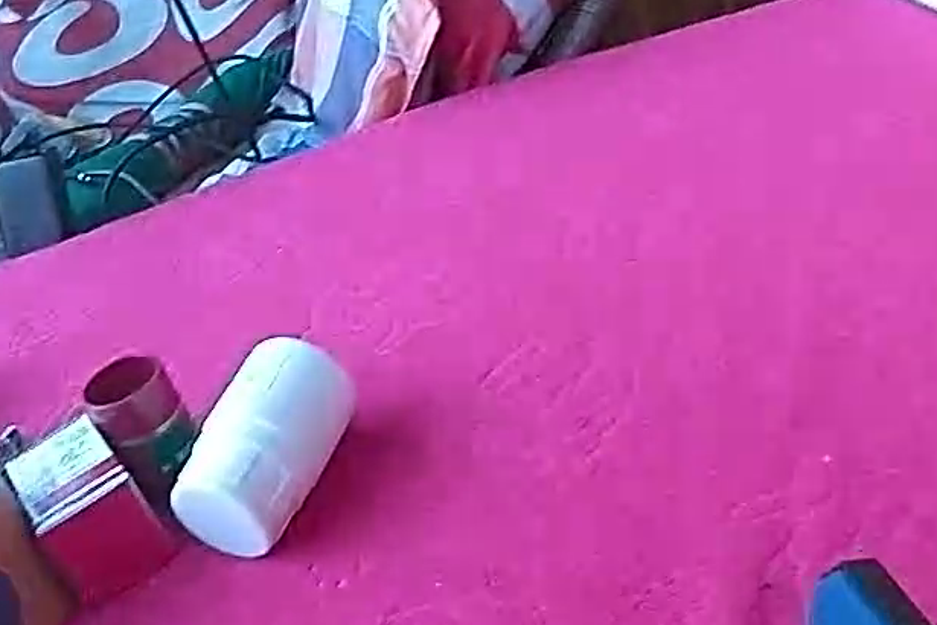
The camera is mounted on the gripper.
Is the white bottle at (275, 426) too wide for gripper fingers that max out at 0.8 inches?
Yep
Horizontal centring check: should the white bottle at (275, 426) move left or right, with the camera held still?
Right
